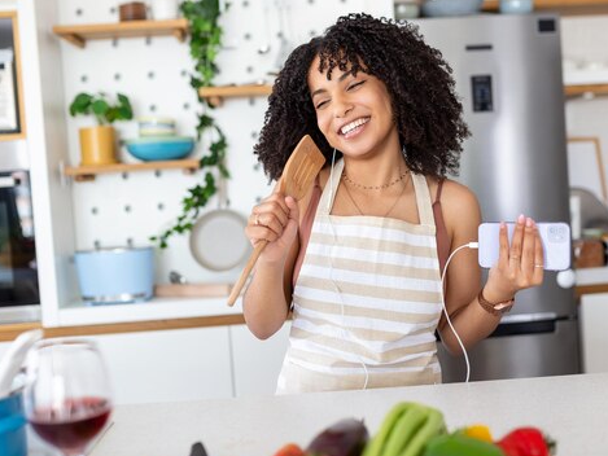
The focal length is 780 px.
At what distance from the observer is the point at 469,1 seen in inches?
112

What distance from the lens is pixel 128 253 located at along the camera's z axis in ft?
8.94

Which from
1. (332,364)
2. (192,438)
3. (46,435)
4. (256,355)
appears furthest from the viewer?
(256,355)

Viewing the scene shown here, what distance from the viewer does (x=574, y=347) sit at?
109 inches

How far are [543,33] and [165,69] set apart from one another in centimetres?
145

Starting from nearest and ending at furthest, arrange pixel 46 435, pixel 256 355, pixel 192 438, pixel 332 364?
pixel 46 435, pixel 192 438, pixel 332 364, pixel 256 355

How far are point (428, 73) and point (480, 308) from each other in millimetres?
552

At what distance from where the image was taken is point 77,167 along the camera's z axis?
2926 millimetres

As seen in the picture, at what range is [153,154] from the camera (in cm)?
292

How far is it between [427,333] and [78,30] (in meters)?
1.90

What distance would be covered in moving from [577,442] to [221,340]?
5.80ft

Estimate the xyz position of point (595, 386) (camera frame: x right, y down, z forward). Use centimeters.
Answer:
(48, 26, 127)

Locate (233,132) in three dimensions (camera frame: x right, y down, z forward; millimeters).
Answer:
(-278, -379, 3107)

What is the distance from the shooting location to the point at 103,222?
10.2 feet

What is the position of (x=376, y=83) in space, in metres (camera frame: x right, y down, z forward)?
(0.15, -0.31, 1.64)

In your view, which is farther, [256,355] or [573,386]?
[256,355]

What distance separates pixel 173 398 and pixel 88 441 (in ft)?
6.25

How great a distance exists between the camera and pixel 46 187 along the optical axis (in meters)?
2.76

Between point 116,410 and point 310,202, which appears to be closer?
point 116,410

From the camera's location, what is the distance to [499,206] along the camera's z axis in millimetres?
2719

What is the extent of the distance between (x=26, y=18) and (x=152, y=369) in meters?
1.29

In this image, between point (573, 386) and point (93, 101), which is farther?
point (93, 101)

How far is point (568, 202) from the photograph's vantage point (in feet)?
9.06
